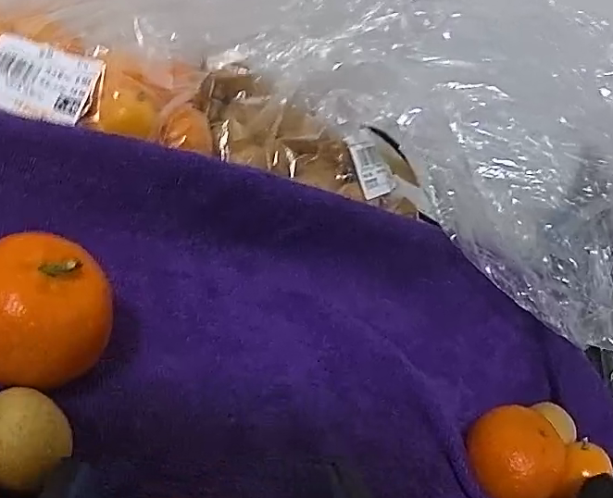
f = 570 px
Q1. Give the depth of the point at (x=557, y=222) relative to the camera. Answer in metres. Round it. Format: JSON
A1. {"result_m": 0.31}

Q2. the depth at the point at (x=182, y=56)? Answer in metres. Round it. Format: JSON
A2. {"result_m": 0.28}

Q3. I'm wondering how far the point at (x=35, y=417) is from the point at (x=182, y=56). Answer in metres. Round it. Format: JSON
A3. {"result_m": 0.21}

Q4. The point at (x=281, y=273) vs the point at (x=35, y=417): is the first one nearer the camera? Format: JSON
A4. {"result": false}

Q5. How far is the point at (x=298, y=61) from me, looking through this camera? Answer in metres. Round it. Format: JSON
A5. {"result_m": 0.30}

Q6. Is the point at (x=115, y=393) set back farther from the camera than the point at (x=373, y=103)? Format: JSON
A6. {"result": false}

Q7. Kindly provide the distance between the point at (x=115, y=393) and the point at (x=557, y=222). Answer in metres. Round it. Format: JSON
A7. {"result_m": 0.27}

